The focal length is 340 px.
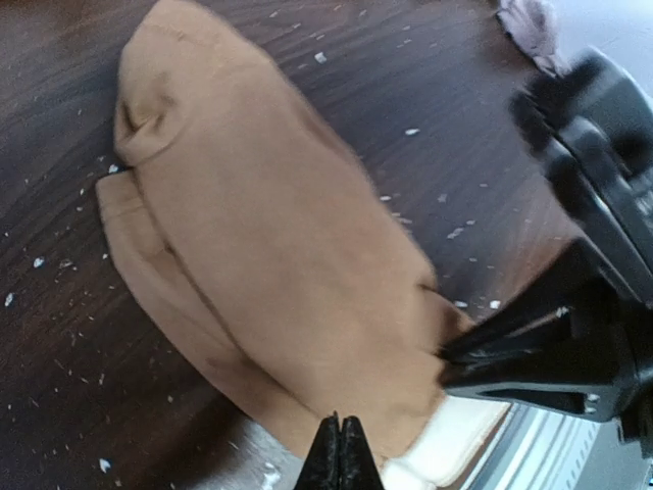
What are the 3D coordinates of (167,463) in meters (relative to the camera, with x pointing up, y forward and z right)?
(-0.079, 0.103, -0.063)

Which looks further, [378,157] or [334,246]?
[378,157]

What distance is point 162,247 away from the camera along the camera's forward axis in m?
0.119

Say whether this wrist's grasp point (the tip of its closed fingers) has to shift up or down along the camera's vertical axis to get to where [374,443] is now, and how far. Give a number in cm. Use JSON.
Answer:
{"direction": "down", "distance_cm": 3.0}

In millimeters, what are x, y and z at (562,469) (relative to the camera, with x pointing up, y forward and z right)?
(-185, 213, 196)

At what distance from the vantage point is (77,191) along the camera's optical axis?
10.5 cm

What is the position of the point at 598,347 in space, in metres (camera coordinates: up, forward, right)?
(-0.029, 0.083, 0.082)

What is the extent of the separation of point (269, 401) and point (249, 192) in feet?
0.273

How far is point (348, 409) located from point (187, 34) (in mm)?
182

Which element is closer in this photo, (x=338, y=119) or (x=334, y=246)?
(x=334, y=246)

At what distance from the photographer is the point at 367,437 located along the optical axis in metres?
0.133

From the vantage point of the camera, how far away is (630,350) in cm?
7.5

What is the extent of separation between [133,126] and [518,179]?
25.8 centimetres

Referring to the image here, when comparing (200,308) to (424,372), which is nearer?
(200,308)

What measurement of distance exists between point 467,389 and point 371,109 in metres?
0.151

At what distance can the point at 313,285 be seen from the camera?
13.6 cm

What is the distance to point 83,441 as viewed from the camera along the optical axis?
8.9cm

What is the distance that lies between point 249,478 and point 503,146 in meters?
0.271

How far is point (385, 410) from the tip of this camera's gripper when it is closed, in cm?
5.0

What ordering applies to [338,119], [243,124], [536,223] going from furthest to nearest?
[536,223] → [338,119] → [243,124]

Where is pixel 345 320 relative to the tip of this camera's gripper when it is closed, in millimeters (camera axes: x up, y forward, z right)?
(26, 45, 3)

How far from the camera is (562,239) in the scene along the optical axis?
26.1 cm

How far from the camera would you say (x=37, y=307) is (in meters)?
0.091

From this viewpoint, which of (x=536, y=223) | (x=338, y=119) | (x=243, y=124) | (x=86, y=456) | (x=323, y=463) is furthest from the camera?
(x=536, y=223)

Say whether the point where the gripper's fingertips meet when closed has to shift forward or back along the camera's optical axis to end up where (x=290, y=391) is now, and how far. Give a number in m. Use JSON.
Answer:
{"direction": "forward", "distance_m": 0.034}

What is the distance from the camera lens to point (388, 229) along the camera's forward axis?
0.156 metres

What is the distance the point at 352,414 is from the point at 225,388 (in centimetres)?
5.3
